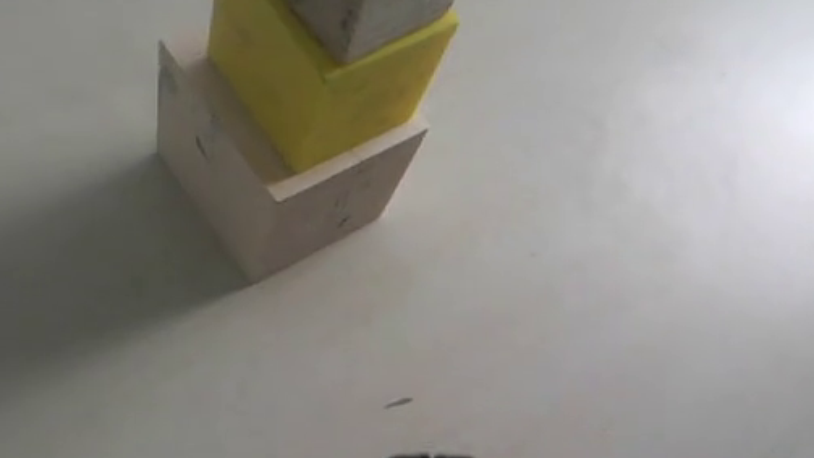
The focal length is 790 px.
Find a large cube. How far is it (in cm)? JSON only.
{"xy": [316, 106], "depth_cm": 27.0}
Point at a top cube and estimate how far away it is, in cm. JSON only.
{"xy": [360, 0], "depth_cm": 23.5}
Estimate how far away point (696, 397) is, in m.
0.423
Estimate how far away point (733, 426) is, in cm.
42.3
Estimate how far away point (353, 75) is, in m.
0.267
